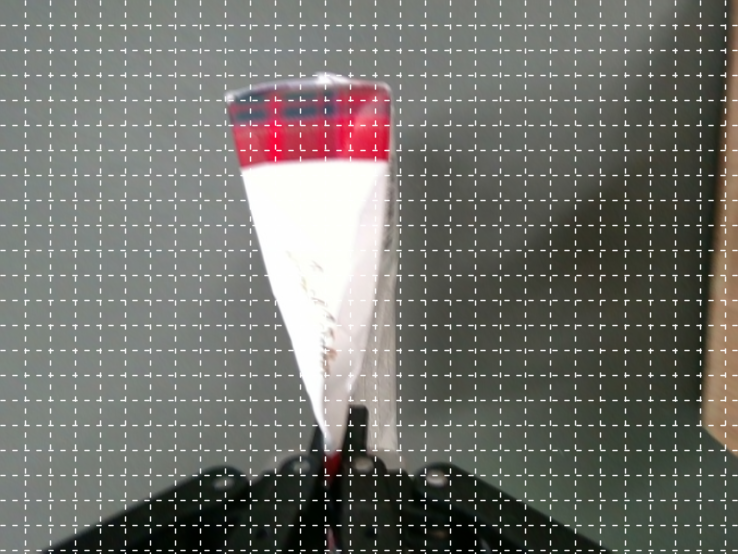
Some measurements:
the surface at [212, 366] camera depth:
349 millimeters
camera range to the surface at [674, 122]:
300 millimeters
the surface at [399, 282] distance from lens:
331 millimeters
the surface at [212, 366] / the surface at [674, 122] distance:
374 millimeters
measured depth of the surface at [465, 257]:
326 millimeters
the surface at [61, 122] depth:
292 millimeters
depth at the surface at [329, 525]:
129 millimeters
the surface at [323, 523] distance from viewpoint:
118 millimeters
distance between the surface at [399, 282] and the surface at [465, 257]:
51 millimeters
